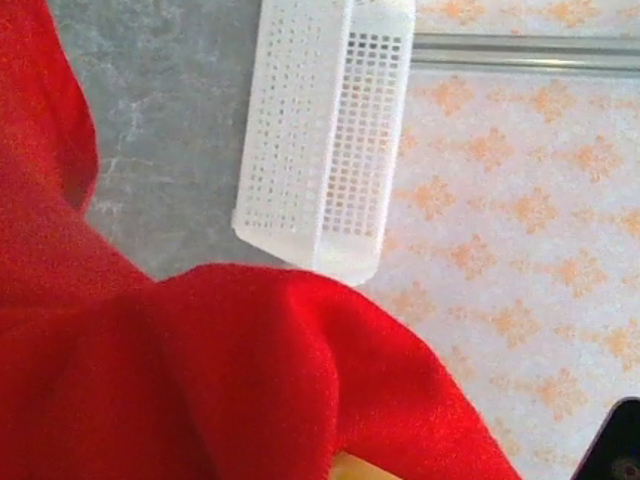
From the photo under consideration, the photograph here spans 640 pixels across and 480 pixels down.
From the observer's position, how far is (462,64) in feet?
2.593

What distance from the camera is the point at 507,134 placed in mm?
764

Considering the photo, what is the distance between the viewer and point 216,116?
52.3cm

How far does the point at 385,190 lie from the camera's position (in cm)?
74.0

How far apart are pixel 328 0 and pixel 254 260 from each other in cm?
27.5

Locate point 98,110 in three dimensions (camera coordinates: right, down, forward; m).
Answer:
(-0.145, -0.084, 0.378)

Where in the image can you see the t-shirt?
(0,329)

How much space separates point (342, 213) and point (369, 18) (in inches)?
9.39

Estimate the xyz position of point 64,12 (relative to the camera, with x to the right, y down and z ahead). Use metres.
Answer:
(-0.150, -0.134, 0.341)

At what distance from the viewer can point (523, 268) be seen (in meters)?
0.720

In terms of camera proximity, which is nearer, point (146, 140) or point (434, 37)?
point (146, 140)

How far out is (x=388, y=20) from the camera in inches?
28.60

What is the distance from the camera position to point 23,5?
31.1 cm

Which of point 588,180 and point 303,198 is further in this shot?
point 588,180

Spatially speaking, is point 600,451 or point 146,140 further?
point 146,140

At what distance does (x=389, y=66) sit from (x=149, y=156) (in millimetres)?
398

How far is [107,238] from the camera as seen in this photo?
0.405m

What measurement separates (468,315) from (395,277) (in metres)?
0.102
